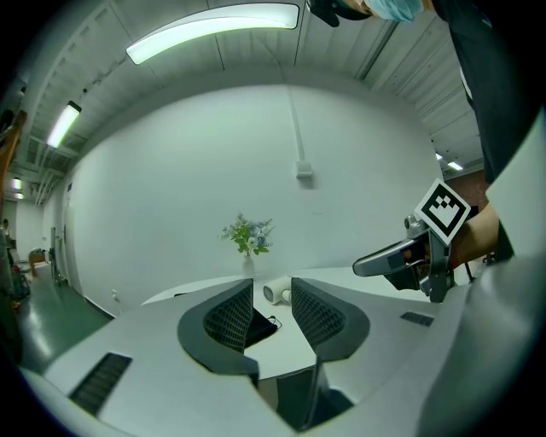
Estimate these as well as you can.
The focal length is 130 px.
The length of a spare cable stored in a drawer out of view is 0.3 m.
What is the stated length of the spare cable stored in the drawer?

0.3 m

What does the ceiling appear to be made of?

Corrugated metal panels

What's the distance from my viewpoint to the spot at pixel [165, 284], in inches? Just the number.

27.0

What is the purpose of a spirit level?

A spirit level is used to check whether a surface is truly horizontal or vertical.

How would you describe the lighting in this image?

The room is lit by bright overhead artificial lights, and the image has a slight greenish tint.

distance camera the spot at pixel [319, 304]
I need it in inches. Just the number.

2.8

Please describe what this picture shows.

A wide-angle view from a gripper shows a white table with a vase of flowers and a few small items against a plain white wall, while a person at the right holds a device bearing a black-and-white square marker.

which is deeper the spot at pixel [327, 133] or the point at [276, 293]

spot at pixel [327, 133]

